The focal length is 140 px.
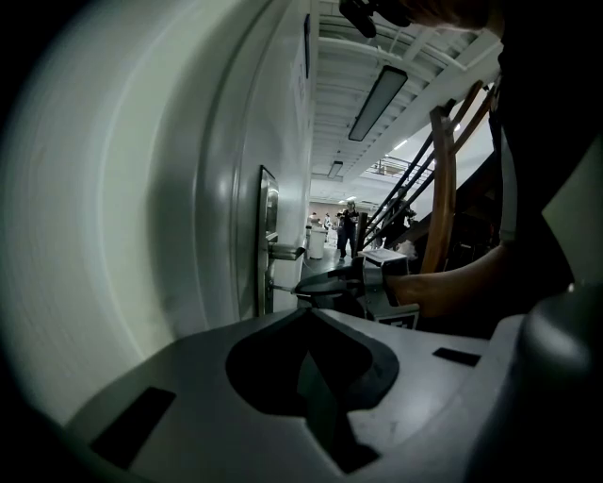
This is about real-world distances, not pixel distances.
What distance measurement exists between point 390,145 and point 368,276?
8.836ft

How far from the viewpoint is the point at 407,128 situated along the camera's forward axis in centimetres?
137.2

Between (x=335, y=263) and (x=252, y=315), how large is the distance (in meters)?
3.296

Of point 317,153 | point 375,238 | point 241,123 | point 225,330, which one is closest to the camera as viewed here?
point 225,330

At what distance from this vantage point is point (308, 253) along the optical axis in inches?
139.65

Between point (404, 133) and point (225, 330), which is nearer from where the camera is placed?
point (225, 330)

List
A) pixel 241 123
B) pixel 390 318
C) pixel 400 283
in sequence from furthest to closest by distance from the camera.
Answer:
pixel 400 283, pixel 390 318, pixel 241 123

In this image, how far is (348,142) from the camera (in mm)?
2424

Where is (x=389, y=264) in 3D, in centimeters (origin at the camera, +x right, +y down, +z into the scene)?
(13.7, 4.1, 20.7)

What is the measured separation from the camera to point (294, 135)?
0.419m

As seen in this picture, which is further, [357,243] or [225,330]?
[357,243]

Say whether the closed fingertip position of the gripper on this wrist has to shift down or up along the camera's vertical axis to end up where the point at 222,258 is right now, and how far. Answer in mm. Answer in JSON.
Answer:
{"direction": "up", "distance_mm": 36}

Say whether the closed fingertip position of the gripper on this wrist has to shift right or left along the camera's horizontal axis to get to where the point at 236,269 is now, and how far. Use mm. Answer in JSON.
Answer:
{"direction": "left", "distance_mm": 82}

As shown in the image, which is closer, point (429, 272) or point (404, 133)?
point (429, 272)

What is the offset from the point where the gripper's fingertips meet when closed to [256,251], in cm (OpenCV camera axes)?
(-7.7, -3.6, 9.3)

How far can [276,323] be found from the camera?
0.080 meters

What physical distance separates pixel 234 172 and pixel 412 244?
78.26 inches

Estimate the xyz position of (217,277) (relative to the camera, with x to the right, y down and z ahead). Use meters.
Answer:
(-0.075, 0.033, 0.110)

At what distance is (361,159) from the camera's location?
9.892 feet

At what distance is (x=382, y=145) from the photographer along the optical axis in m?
2.063

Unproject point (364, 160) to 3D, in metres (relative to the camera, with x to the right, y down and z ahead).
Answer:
(1.398, -1.825, 2.930)

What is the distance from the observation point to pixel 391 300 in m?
0.162

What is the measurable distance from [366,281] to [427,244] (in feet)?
4.594

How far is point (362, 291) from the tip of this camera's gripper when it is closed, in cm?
11.1

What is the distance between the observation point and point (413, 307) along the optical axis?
0.461 ft

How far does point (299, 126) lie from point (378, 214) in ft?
7.699

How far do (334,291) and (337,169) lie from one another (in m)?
3.358
